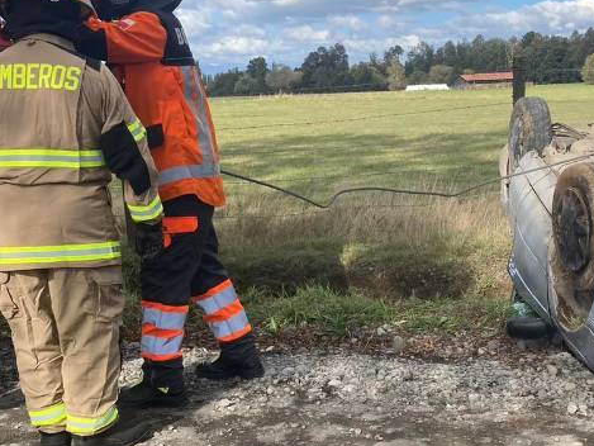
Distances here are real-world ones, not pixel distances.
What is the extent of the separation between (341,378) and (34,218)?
5.34ft

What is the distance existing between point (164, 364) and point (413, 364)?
126 centimetres

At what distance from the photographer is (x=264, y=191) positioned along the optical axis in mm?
9955

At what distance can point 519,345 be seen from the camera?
4.22 metres

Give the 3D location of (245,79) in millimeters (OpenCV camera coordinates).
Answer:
(-2122, -5961, 32344)

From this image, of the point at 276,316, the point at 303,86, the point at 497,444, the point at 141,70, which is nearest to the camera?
the point at 497,444

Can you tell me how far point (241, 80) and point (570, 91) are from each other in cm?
1993

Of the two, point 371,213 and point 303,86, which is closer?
point 371,213

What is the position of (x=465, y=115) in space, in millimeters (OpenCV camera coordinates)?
(6203, -3942, 28031)

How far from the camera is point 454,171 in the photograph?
13.6 m

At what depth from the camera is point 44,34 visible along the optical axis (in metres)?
3.19

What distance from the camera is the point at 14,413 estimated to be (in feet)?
12.3

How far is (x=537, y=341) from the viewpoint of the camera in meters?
4.17

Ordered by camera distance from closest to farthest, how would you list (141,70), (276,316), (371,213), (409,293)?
(141,70), (276,316), (409,293), (371,213)

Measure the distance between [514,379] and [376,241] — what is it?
293cm

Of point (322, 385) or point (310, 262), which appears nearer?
point (322, 385)

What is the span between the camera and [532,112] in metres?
4.85

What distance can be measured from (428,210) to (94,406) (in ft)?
14.1

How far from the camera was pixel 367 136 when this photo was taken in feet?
72.4

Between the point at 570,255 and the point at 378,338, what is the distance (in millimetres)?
1460

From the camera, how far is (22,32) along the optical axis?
10.5 feet

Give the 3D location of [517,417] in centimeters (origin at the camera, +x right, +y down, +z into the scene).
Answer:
(93, 82, 325)

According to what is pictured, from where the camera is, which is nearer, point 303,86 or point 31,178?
point 31,178
